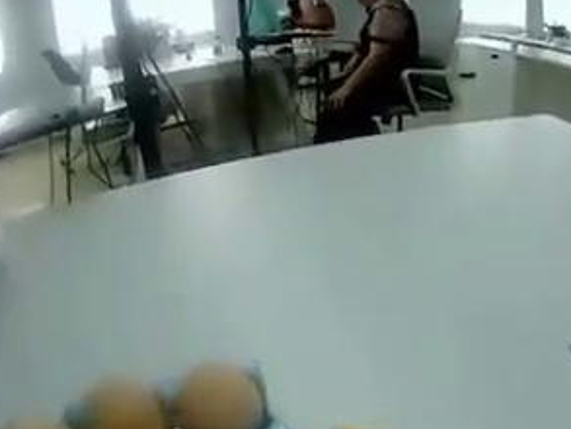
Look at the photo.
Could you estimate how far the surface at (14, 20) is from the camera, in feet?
10.2 ft
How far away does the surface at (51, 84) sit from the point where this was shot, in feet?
11.4 ft
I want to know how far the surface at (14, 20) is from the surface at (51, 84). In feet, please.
2.7 ft
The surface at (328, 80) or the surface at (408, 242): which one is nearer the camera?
the surface at (408, 242)
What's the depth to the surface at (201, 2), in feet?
12.3 ft
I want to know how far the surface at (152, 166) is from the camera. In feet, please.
2.4 ft
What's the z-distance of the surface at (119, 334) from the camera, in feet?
0.9 ft
